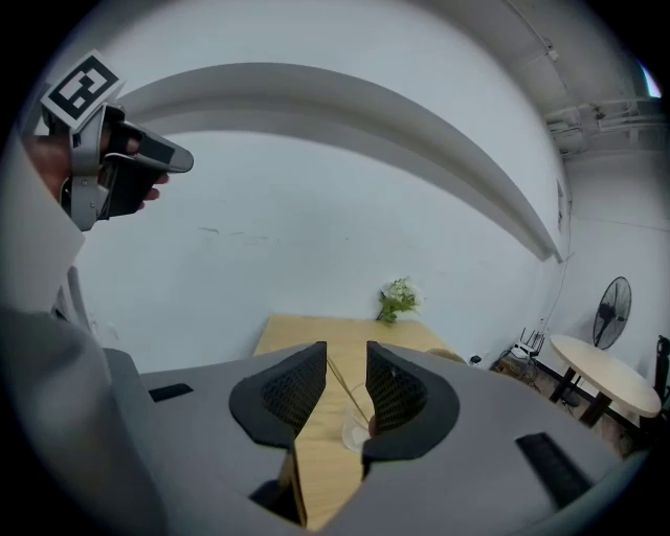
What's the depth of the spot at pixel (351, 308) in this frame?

22.5 in

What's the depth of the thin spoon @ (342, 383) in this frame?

11.7 in

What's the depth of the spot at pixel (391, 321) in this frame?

23.3 in

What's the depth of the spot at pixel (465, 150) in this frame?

16.7 in

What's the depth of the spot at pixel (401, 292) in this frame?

20.9 in

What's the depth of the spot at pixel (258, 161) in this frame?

16.1 in

